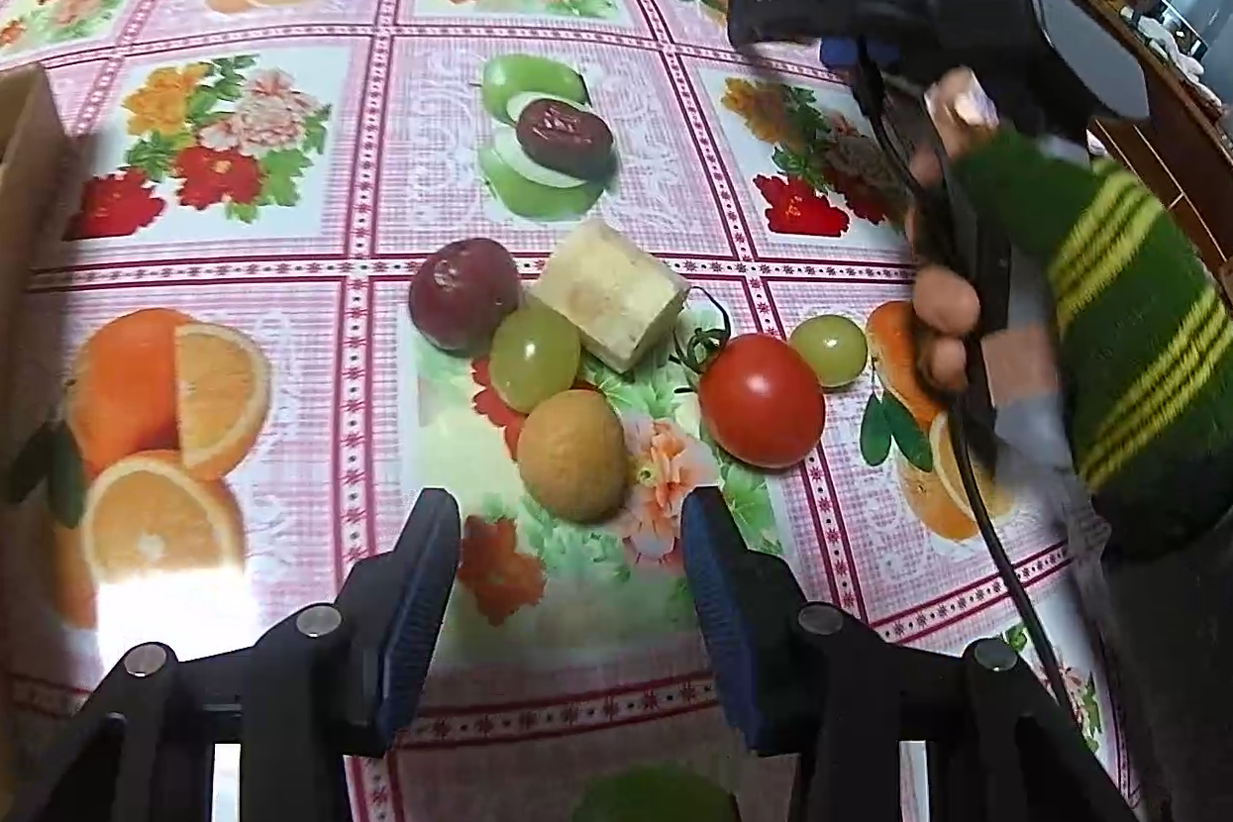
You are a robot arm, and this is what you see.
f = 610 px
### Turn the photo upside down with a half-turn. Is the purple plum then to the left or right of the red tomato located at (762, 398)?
Right

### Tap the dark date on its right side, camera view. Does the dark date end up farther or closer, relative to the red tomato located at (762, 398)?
Farther

